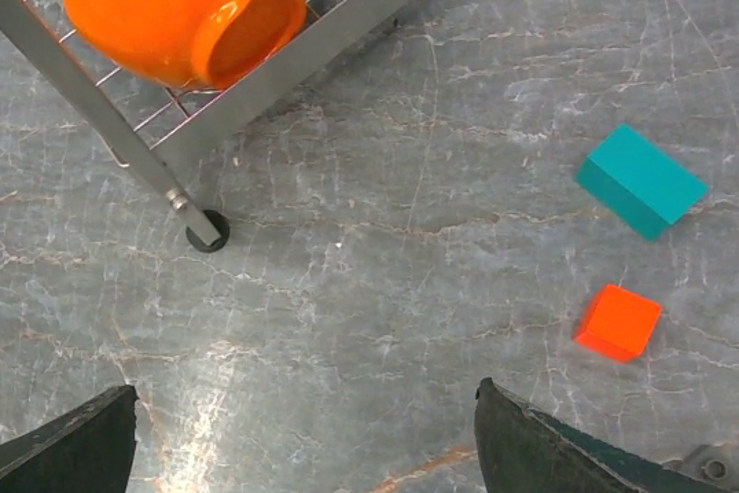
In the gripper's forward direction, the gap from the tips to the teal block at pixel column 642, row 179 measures 14.5 centimeters.
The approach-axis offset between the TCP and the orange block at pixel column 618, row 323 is 8.7 centimeters.
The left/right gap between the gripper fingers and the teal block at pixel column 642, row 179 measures 15.5 centimeters right.
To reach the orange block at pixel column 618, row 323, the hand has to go right.
